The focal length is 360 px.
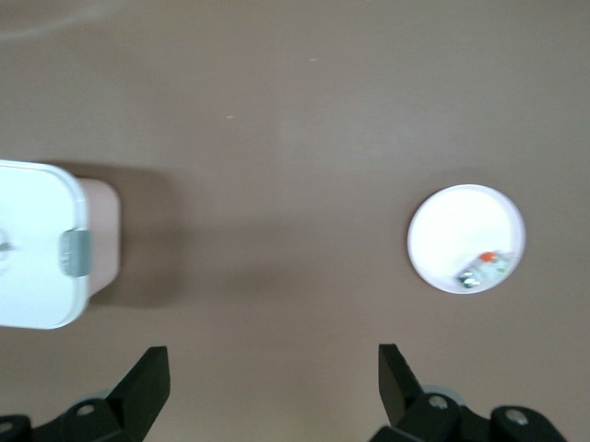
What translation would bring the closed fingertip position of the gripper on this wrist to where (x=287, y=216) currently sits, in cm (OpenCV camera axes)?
(-0.7, -7.0, 46.0)

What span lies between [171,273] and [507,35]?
2.271ft

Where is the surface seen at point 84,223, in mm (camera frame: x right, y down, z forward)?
(-296, 1, 492)

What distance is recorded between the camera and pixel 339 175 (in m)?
0.608

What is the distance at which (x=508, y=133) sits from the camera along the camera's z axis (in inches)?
22.83

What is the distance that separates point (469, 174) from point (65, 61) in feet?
2.361

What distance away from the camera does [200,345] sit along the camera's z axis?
2.185 feet

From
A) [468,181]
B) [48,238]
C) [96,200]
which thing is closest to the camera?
[48,238]

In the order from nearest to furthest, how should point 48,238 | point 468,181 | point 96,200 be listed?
point 48,238 < point 96,200 < point 468,181

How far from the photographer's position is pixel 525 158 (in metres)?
0.583

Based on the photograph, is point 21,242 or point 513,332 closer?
point 21,242

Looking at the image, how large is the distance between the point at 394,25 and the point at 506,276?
46.2 centimetres

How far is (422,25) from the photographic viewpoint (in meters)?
0.568

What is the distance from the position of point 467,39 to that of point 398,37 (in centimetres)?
10.9

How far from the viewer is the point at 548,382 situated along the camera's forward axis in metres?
0.629

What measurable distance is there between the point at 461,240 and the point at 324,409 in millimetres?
398

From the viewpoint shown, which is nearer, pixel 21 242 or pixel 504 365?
pixel 21 242

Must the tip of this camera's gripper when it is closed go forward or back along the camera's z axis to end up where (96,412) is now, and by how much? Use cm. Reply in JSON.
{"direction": "back", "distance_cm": 6.1}

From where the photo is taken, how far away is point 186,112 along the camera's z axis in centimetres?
61.3

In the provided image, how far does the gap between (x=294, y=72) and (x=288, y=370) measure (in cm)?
53.0

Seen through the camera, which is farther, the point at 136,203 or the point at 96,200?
the point at 136,203

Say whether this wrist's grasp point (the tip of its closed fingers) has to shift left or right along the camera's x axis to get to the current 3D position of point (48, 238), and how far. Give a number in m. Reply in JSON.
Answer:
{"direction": "left", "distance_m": 0.335}

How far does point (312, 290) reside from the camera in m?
0.637

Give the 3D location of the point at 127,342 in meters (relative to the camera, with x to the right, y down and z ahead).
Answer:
(-0.323, 0.228, 0.675)

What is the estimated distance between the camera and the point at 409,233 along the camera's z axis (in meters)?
0.601

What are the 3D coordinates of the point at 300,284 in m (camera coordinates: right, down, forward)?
(0.007, 0.110, 0.637)

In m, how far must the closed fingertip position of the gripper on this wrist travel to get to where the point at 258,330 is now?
0.513
